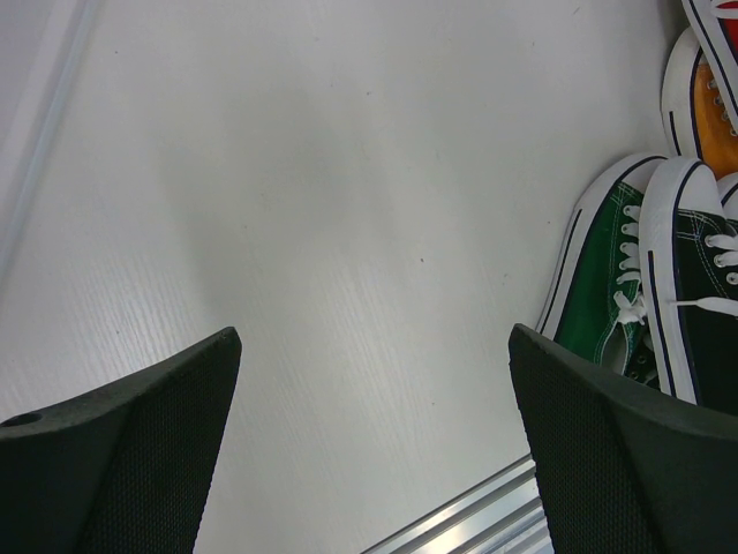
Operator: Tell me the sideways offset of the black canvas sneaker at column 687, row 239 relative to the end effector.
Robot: 9.7 in to the right
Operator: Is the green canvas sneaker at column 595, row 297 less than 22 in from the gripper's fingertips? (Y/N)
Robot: Y
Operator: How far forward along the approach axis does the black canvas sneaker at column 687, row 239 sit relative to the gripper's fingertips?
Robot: About 6.5 in
